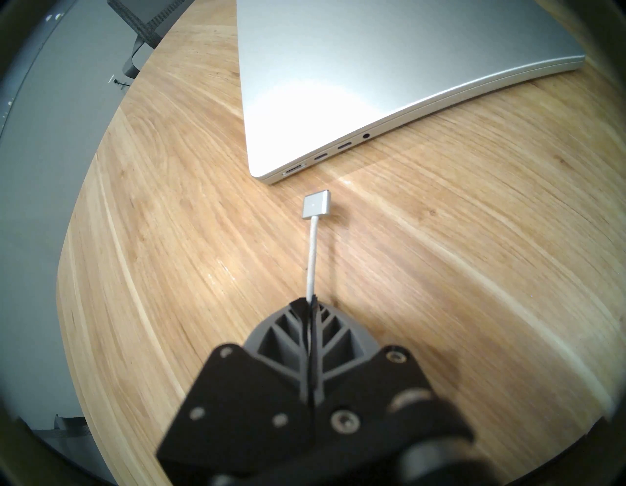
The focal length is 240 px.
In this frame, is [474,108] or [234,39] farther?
[234,39]

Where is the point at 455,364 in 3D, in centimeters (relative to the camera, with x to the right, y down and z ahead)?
(6.4, 5.5, 9.7)

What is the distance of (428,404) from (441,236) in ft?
0.256

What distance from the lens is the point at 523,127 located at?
0.098 metres

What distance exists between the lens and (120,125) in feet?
1.116

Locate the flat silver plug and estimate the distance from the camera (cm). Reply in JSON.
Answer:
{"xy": [317, 205], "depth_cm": 12.8}

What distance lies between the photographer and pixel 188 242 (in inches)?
7.51

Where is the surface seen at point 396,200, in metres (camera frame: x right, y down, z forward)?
(0.044, -0.021, 0.122)

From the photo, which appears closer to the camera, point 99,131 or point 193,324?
point 193,324

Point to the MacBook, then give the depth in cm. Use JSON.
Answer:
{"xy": [373, 67], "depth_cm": 12.4}

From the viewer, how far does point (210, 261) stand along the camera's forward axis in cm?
17.5

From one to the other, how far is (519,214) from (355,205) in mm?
79

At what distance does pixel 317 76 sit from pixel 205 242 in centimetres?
14.2

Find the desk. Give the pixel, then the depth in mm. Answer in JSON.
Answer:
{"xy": [457, 257], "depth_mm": 105}

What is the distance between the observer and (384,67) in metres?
0.121

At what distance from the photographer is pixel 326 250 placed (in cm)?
13.5

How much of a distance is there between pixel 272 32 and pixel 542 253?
0.238 meters

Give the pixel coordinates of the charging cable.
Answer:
(310,257)

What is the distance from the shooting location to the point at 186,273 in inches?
7.28

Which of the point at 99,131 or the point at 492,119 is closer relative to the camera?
the point at 492,119

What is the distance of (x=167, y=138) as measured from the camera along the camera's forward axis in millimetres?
243

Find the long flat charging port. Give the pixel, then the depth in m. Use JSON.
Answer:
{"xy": [293, 169], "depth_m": 0.144}
